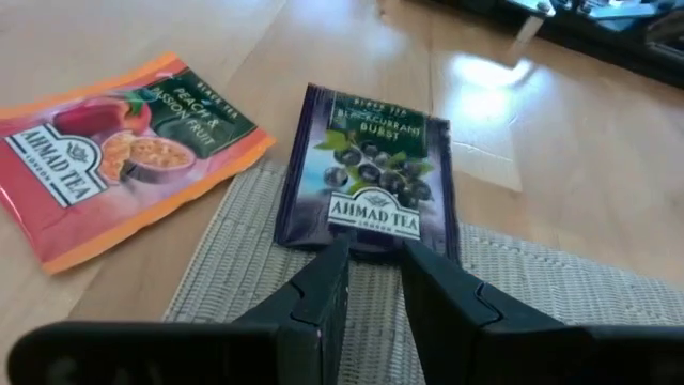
distance from camera to the orange peach sachet near column 118, row 139 ... 11.8 cm
nearer item, the surface at column 529, row 126 vs the mat near column 374, row 310 ... the mat near column 374, row 310
the surface at column 47, row 194 camera range ... 10.1 cm
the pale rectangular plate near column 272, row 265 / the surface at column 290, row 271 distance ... can't see any pale rectangular plate
dark purple blackcurrant tea sachet in frame ... yes
